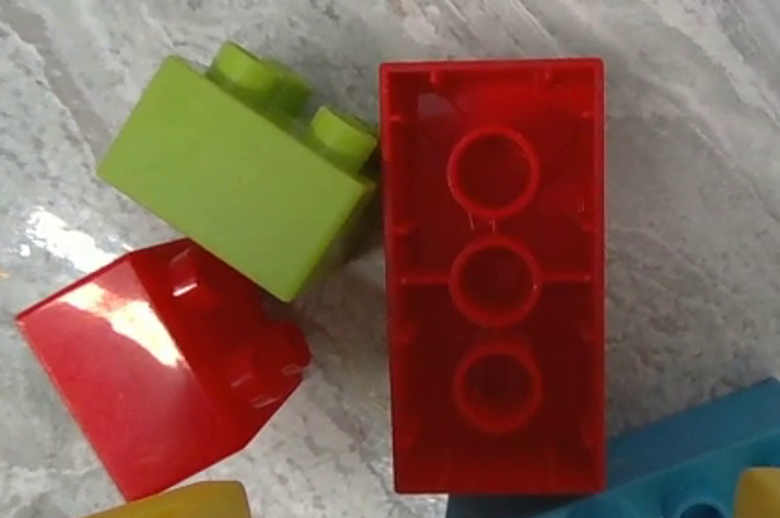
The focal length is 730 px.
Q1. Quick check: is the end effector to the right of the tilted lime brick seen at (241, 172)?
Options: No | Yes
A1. Yes

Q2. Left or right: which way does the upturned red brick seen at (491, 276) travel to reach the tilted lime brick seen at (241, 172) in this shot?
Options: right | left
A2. left

